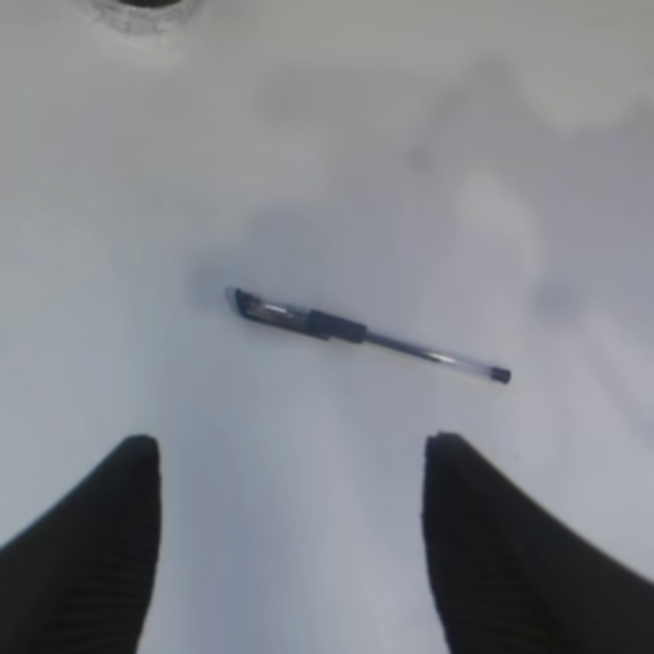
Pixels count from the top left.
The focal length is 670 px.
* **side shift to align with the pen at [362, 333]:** 0.04m right
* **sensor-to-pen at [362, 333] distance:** 0.33m
